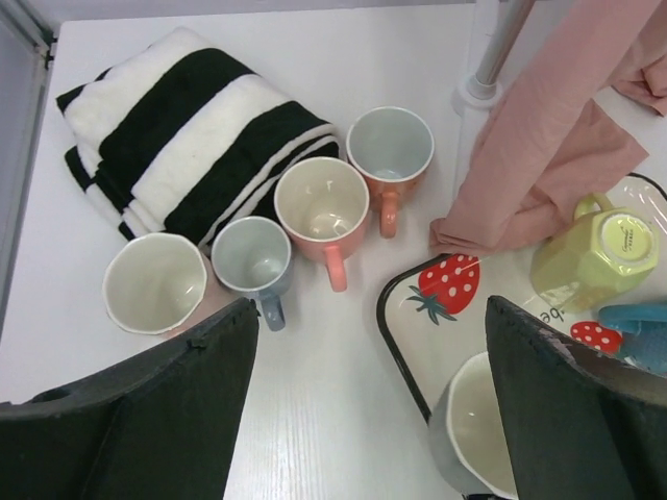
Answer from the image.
**Question:** the spot where the tray at x=431, y=338 is: what camera-relative move (left/right, up/down, forward/back) gets the handle at x=334, y=252 there?
(A) left by 92mm, down by 86mm and forward by 63mm
(B) right by 92mm, up by 86mm and forward by 63mm
(C) left by 92mm, up by 86mm and forward by 63mm
(D) right by 92mm, down by 86mm and forward by 63mm
**Answer:** (D) right by 92mm, down by 86mm and forward by 63mm

**Question:** To get to the yellow-green mug at x=594, y=263, must the tray at x=431, y=338 move right or left in the picture?
(A) right
(B) left
**Answer:** (A) right

**Question:** Based on the image, is the yellow-green mug at x=594, y=263 less than 200mm across?
(A) Yes
(B) No
**Answer:** (A) Yes

